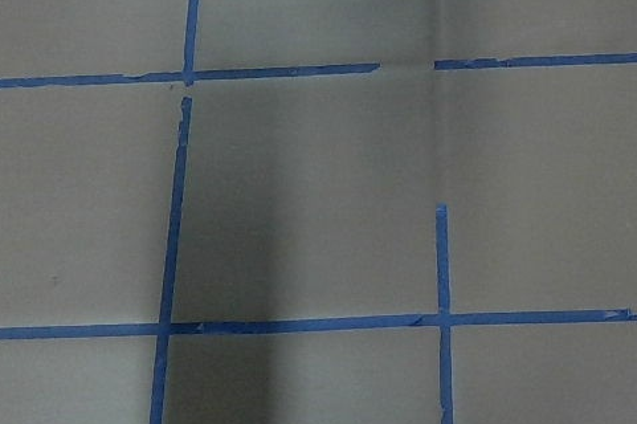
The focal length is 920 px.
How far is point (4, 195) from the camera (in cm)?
85.6
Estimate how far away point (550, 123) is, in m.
0.85
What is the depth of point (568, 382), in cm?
76.1
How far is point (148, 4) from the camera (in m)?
0.93
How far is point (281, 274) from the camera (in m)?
0.81
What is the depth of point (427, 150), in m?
0.85
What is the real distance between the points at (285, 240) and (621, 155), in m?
0.31
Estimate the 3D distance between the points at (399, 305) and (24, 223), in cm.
34.9
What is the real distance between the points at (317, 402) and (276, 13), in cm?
36.9
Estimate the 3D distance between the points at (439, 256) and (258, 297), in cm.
16.0
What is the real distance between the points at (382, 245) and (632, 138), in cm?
24.7
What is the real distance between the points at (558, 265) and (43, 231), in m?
0.46
